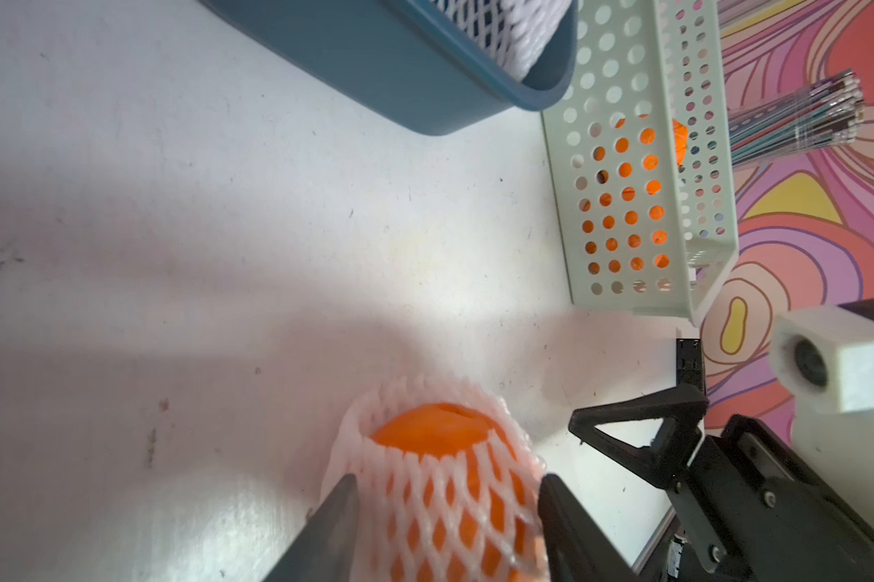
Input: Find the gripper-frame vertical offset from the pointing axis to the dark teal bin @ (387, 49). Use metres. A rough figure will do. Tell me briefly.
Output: Move 0.11 m up.
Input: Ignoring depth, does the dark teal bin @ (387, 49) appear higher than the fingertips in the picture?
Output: Yes.
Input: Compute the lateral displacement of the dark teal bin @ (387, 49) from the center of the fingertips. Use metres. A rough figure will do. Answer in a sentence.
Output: Seen from the wrist camera, the dark teal bin @ (387, 49) is offset from the fingertips by 0.02 m to the left.
